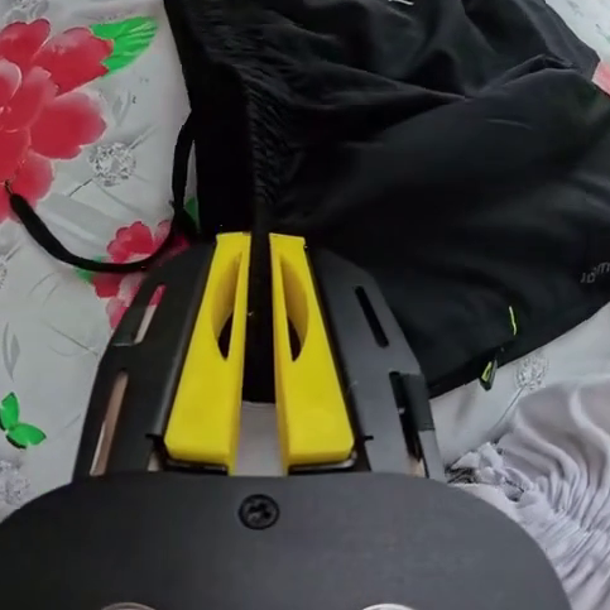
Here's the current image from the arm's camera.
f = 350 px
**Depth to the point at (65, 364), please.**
8.4 in

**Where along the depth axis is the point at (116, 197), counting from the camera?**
9.2 in

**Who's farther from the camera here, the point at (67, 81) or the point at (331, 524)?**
The point at (67, 81)

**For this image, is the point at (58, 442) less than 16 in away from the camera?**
Yes

